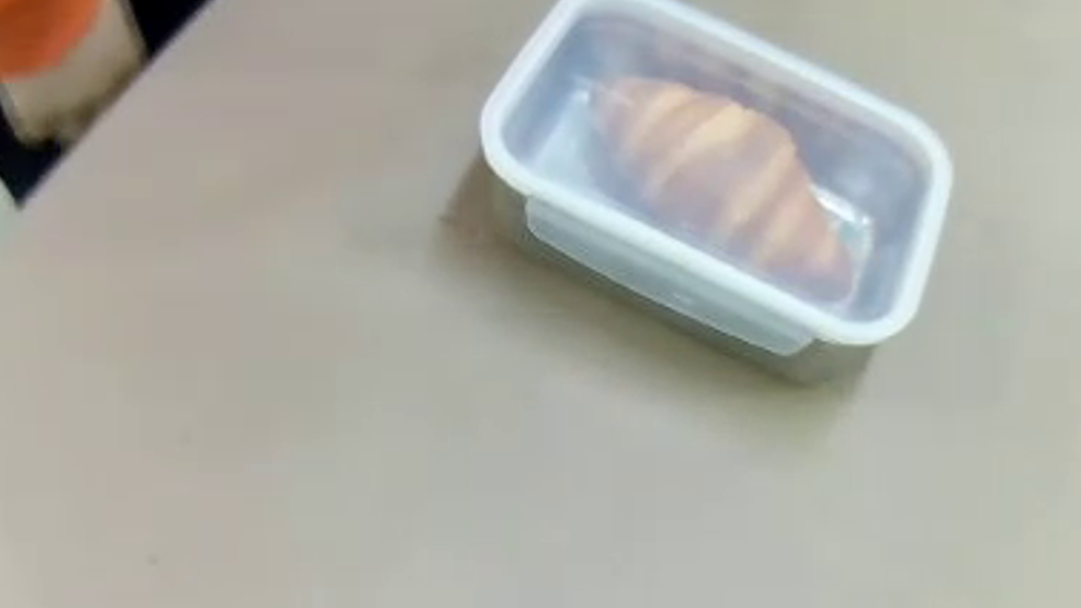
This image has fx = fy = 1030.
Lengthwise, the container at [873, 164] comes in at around 20 centimeters.
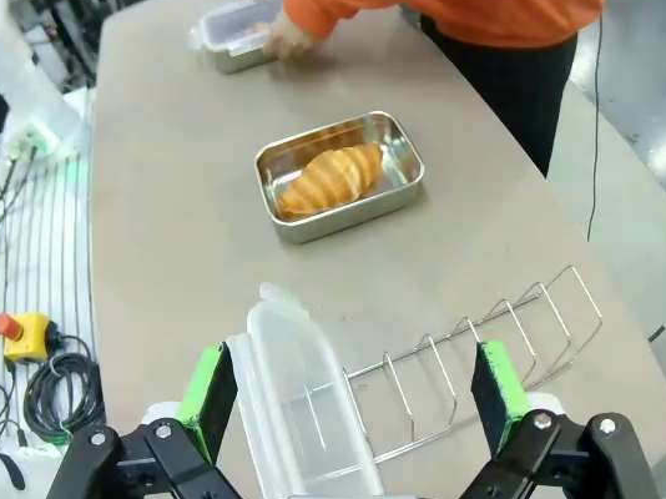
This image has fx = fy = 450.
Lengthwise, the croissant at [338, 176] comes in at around 13 centimeters.
